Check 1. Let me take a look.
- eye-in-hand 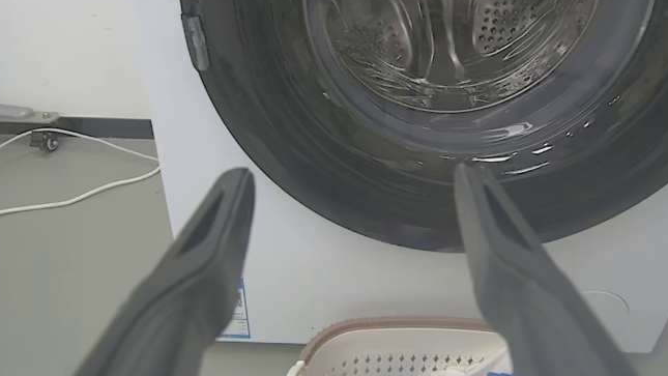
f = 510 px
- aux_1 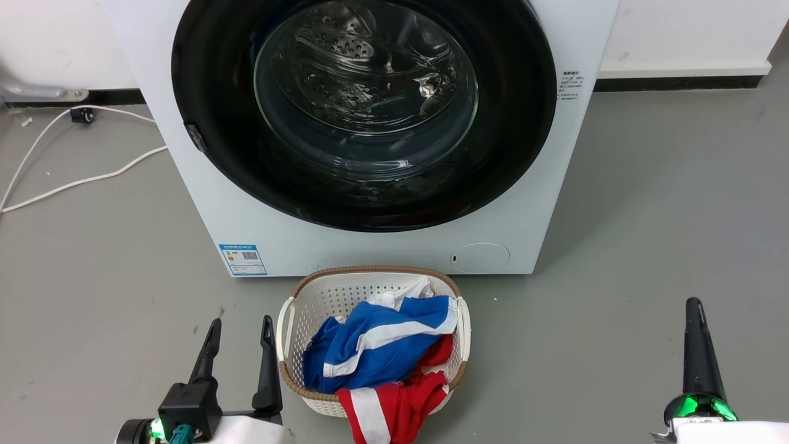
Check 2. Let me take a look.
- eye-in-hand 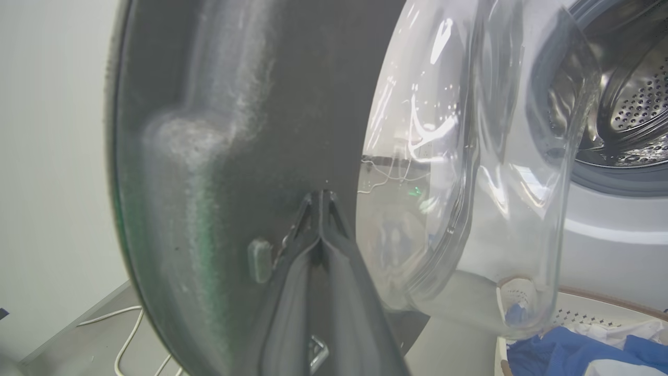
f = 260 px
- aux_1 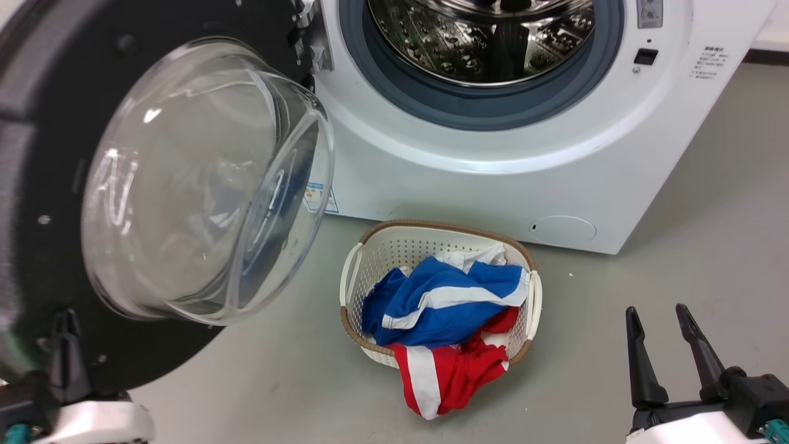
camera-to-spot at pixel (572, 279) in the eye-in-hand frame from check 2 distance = 48.3cm
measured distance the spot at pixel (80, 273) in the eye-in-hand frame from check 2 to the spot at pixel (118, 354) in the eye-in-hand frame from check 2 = 22.1cm
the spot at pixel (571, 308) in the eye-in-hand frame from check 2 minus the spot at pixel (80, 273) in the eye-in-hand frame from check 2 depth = -15.2cm
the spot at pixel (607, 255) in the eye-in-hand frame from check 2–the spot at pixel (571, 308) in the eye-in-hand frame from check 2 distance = 11.6cm
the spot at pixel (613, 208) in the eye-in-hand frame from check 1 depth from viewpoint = 47.1cm
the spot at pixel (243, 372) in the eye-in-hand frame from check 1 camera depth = 69.3cm
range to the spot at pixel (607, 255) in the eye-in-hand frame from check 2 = 42.9cm
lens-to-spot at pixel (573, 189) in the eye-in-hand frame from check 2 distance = 42.7cm
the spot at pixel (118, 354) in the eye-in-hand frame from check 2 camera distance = 59.1cm
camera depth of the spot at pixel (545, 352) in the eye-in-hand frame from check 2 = 40.4cm
